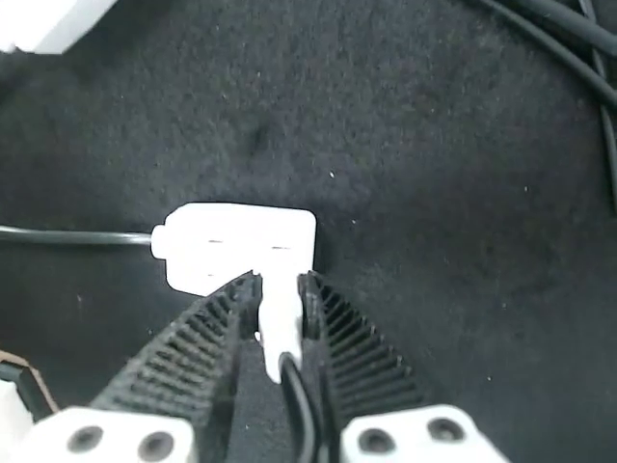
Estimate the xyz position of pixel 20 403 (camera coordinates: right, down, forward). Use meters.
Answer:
(-0.124, 0.078, 0.191)

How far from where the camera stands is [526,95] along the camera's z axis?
0.438 feet

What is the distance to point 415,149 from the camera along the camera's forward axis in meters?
0.142

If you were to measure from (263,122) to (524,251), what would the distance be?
9.7cm

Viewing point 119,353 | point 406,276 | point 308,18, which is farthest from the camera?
point 119,353

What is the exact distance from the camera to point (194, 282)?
0.146 metres

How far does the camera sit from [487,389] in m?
0.164

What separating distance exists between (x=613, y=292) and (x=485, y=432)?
2.76 inches

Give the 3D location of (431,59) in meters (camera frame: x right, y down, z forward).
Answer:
(0.039, -0.051, 0.134)

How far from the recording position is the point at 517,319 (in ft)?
0.507

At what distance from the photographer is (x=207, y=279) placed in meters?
0.145

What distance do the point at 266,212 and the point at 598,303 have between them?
0.384ft

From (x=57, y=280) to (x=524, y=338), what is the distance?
177 millimetres

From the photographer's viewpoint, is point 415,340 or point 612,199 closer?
point 612,199

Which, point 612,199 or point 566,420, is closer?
point 612,199

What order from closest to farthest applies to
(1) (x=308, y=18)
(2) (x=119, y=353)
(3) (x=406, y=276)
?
(1) (x=308, y=18), (3) (x=406, y=276), (2) (x=119, y=353)

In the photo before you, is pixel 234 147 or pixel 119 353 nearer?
pixel 234 147

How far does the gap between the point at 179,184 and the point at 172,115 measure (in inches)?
0.94

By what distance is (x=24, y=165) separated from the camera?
16.1cm

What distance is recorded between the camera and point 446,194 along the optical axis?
14.5 centimetres

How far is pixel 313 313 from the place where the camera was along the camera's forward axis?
116 mm

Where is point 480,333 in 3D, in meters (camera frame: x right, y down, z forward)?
(0.064, 0.038, 0.158)

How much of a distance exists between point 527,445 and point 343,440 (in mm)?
131
